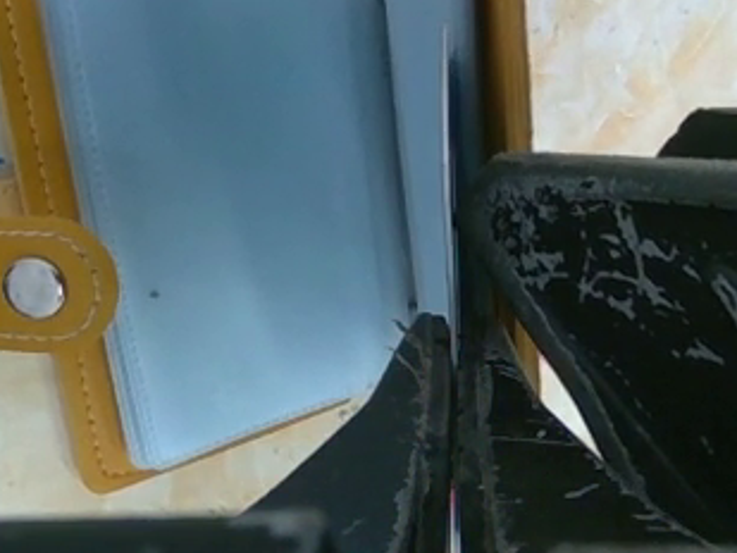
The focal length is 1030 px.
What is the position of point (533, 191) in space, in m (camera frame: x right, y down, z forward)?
(0.019, -0.010, 0.116)

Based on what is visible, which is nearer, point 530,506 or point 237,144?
point 530,506

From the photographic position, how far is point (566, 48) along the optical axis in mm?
238

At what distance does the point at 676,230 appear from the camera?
105 millimetres

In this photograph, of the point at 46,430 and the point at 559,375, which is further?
the point at 46,430

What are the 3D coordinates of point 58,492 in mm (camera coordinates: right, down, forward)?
(-59, 41, 206)

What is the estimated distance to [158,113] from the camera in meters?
0.183

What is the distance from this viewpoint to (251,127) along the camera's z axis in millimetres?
190

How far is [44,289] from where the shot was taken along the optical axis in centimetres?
17.0

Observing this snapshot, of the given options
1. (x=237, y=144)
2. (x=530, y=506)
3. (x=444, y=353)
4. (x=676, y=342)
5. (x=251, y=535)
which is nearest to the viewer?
(x=251, y=535)

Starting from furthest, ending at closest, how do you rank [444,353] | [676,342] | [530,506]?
[444,353] → [676,342] → [530,506]

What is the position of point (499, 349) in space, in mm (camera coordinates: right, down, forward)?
(17, 9, 130)

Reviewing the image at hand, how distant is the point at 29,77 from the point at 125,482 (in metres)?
0.081

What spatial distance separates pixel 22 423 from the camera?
0.199m

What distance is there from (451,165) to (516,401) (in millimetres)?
57

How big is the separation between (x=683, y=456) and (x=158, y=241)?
0.111 m

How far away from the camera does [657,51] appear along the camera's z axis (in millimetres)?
252

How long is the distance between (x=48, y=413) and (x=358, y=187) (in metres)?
0.072

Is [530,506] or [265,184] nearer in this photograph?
[530,506]

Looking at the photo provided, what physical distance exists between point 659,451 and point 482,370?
0.023 m

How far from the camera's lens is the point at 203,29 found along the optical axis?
0.595 ft

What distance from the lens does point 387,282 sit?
207 mm
